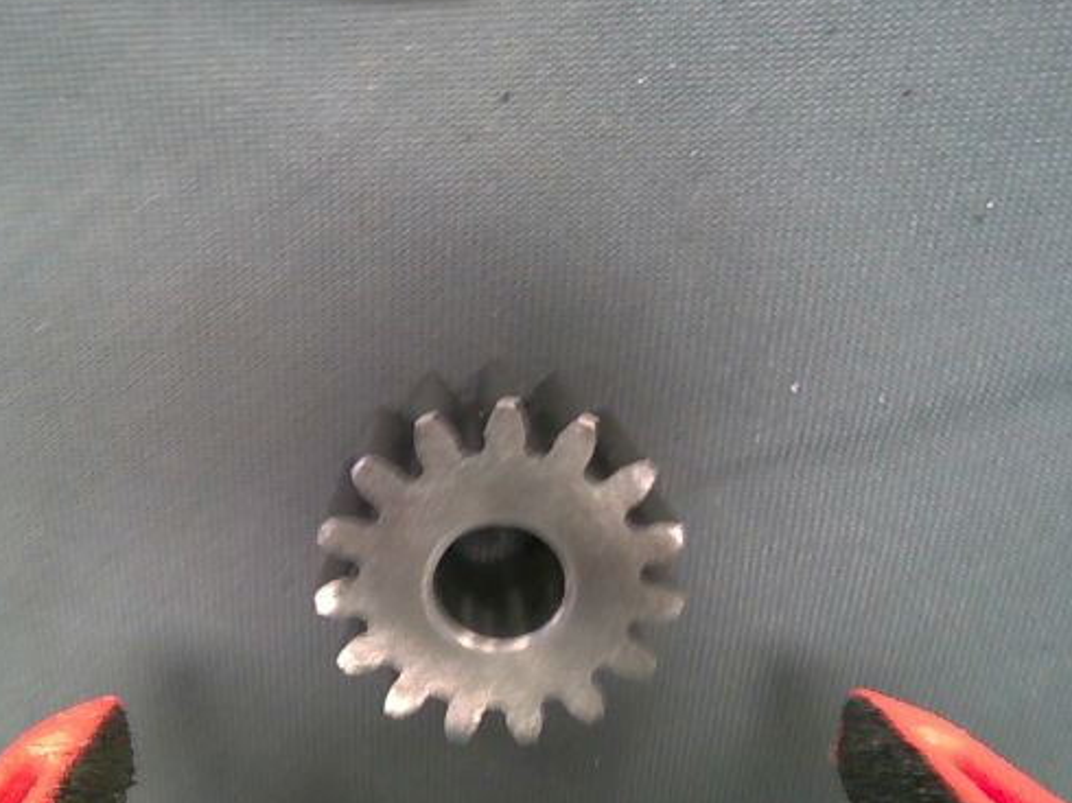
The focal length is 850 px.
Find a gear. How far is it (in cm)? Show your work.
Position in the image: (499, 585)
Endpoints: (354, 565), (649, 575)
Apparent span = √((649 − 354)² + (575 − 565)²) = 295 px
Physical span ≈ 3.3 cm
Distance from the camera = focal length × physical span / apparent span = 850 × 3.3 / 295 = 9.5 cm
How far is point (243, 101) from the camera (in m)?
0.100
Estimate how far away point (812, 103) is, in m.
0.098
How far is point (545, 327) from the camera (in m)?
0.109
